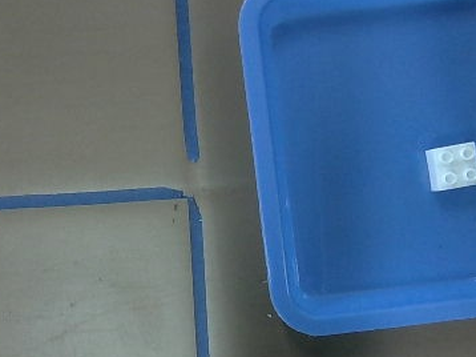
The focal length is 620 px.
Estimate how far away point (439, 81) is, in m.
0.480
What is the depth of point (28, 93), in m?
0.483
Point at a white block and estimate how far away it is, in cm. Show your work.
Pixel: (452, 165)
Edges: (449, 145), (457, 188)
Size in pixels = √((457 − 449)² + (188 − 145)²) = 44 px
True size ≈ 3.3 cm
Depth = focal length × true size ÷ size in pixels = 620 × 3.3 ÷ 44 = 46.5 cm
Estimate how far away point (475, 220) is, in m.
0.487
